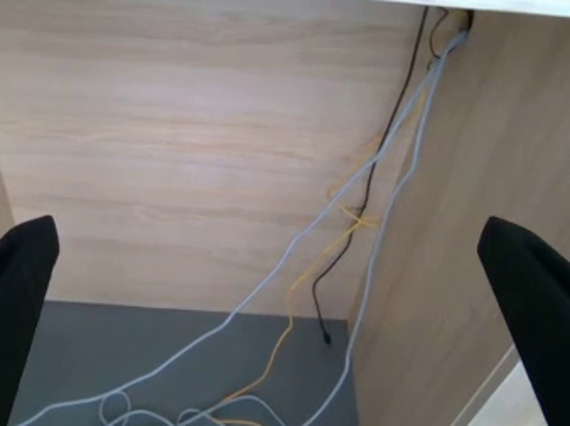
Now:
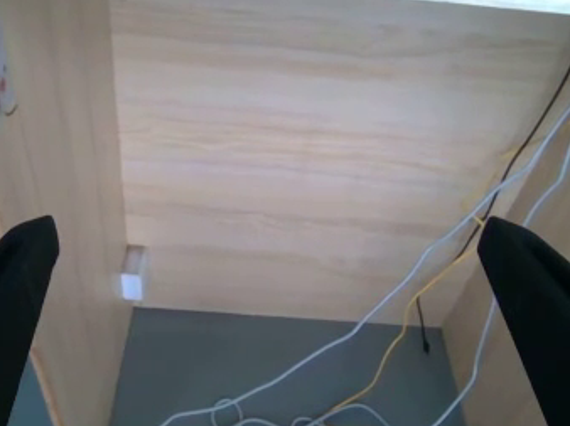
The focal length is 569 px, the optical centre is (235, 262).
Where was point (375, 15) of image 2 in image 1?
[213, 3]
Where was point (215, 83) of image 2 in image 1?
[70, 72]
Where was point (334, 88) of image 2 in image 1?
[188, 77]
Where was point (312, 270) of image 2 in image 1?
[207, 262]
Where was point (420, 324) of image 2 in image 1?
[317, 315]
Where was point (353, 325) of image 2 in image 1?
[256, 318]
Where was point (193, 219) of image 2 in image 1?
[78, 210]
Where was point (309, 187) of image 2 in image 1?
[185, 178]
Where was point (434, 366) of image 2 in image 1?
[333, 359]
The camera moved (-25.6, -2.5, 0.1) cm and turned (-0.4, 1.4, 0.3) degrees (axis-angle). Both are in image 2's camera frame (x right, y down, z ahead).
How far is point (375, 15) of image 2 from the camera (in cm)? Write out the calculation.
In image 1: (213, 3)
Lens distortion: small
Without the rotation = (213, 3) rotated by (0.4, -1.4, -0.3) degrees = (198, -2)
Shift in x = 198 - 375 = -177 px
Pixels from centre = 198 - 235 = -37 px
Depth = (focal length · move right - pixels from centre · move ahead) / shift = (569 · (-25.6) - (-37) · 0.1) / (-177) = (-14566.4 - (-3.7)) / (-177) = -14562.7 / (-177) = 82.3 cm
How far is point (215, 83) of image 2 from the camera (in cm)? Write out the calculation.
In image 1: (70, 72)
Lens distortion: small
Without the rotation = (70, 72) rotated by (0.4, -1.4, -0.3) degrees = (53, 67)
Shift in x = 53 - 215 = -162 px
Pixels from centre = 53 - 235 = -182 px
Depth = (focal length · move right - pixels from centre · move ahead) / shift = (569 · (-25.6) - (-182) · 0.1) / (-162) = (-14566.4 - (-18.2)) / (-162) = -14548.2 / (-162) = 89.8 cm
